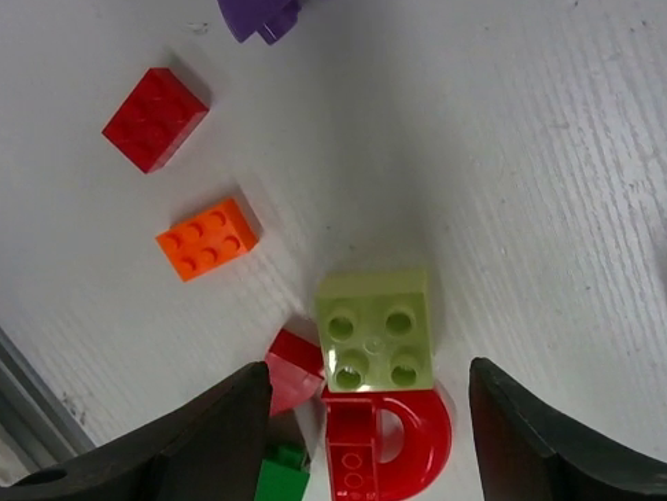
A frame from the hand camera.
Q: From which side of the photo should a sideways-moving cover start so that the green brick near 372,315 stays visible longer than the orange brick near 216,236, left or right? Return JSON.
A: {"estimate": "left"}
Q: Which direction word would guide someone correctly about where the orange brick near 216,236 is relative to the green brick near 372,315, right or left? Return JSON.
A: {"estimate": "left"}
